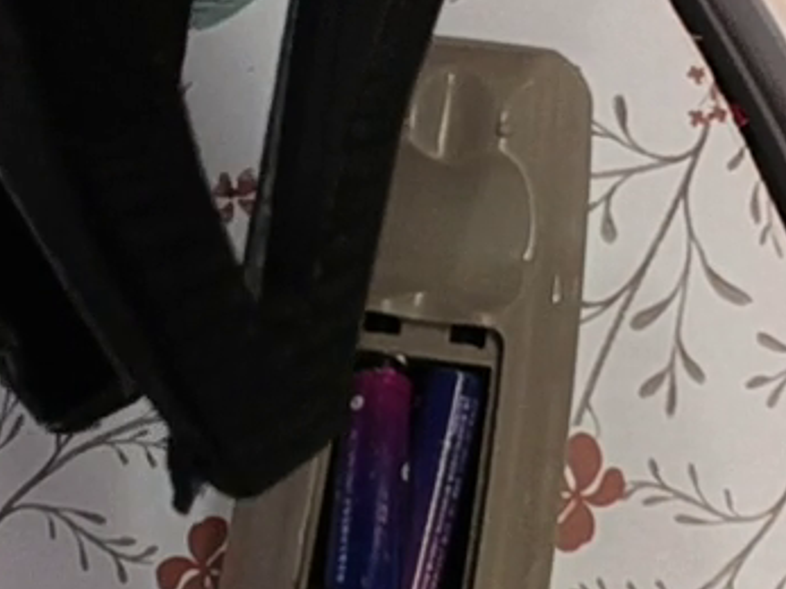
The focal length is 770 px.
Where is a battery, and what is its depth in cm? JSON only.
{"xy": [372, 463], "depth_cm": 10.3}
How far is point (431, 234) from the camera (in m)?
0.115
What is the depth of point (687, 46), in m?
0.152
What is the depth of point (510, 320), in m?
0.110
